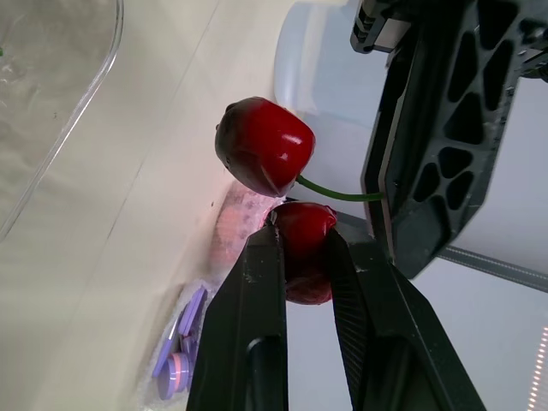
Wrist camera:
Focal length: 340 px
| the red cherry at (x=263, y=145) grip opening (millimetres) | 27 |
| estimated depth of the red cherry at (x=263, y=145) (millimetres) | 94 |
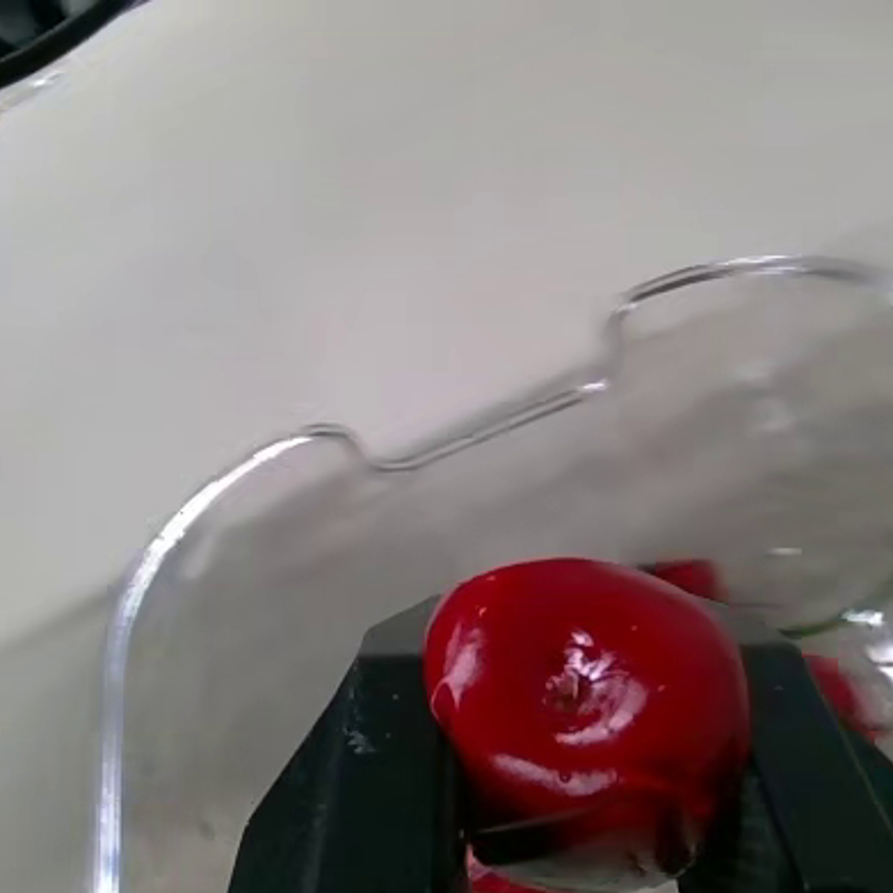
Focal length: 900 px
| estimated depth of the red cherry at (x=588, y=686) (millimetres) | 66 |
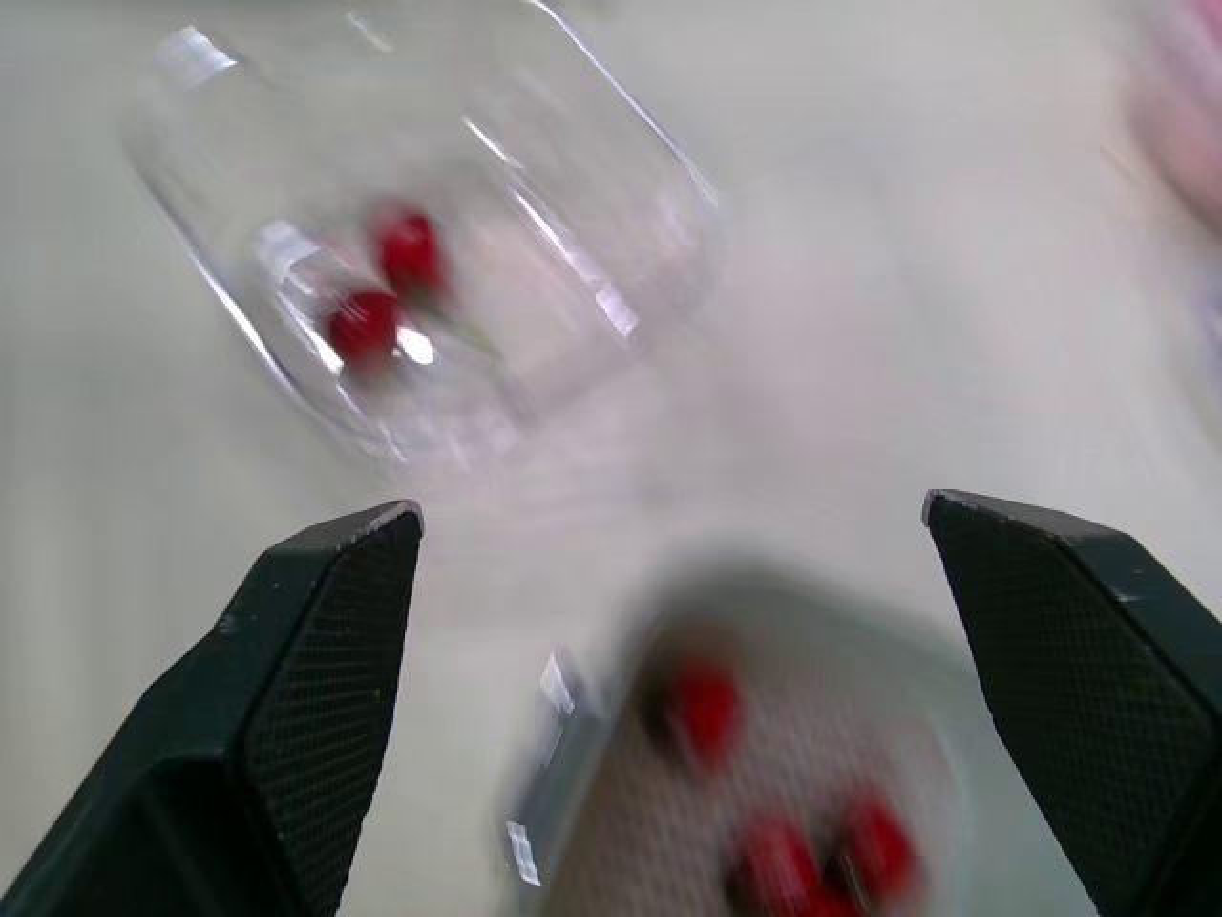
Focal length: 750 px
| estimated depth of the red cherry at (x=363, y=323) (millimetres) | 278 |
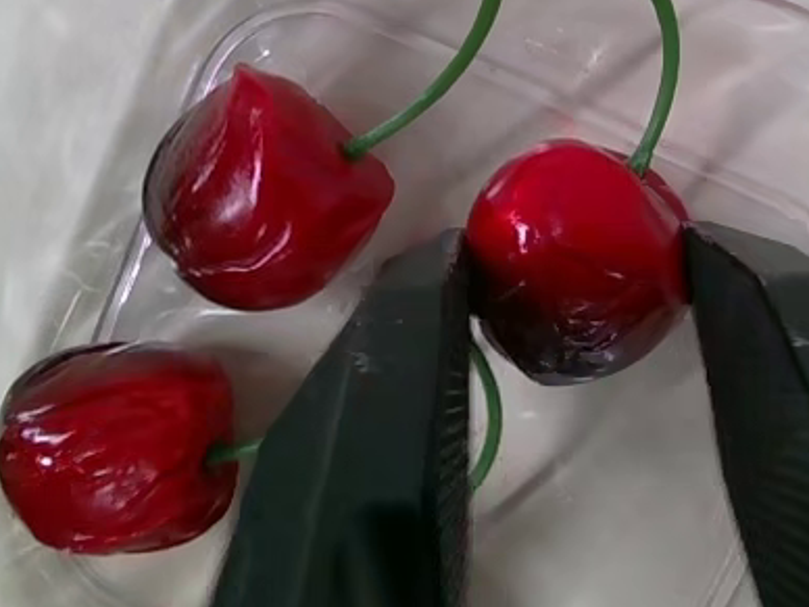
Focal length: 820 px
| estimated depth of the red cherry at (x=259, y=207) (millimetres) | 101 |
